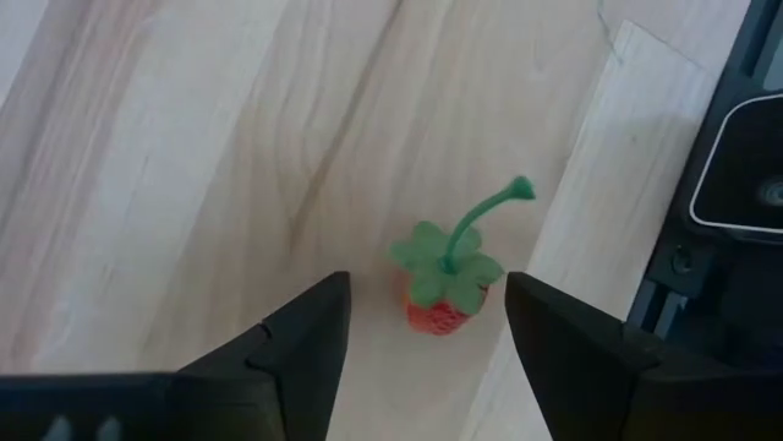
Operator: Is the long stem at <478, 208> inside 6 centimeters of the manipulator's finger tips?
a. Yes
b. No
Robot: a
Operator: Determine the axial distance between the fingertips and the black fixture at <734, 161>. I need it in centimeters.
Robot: 2.2 centimeters
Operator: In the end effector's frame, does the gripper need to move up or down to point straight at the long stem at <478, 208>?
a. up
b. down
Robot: a
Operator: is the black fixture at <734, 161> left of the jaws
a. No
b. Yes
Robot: a
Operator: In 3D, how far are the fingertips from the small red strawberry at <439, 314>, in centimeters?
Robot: 0.9 centimeters
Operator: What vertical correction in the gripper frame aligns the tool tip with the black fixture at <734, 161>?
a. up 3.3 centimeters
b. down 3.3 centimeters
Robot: a
